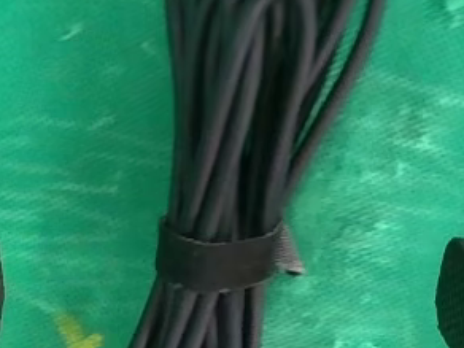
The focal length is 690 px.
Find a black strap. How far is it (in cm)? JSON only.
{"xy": [202, 266], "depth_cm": 15.1}
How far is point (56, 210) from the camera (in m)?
0.175
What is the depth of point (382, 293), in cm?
17.7
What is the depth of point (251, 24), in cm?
13.7
